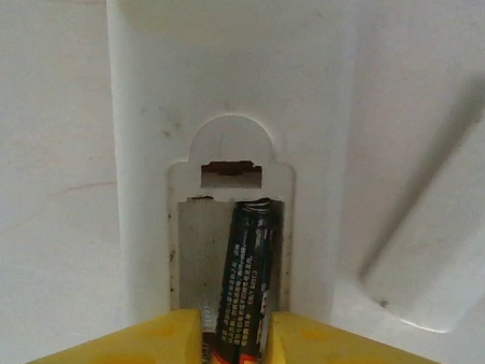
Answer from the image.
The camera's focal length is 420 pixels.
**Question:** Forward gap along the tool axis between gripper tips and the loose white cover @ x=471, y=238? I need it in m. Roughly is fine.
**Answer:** approx. 0.01 m

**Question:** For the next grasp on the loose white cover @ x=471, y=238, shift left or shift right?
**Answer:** right

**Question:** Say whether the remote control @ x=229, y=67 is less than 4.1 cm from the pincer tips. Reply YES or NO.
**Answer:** NO

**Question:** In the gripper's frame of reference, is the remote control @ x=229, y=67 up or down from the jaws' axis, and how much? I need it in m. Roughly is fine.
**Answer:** up by 0.06 m

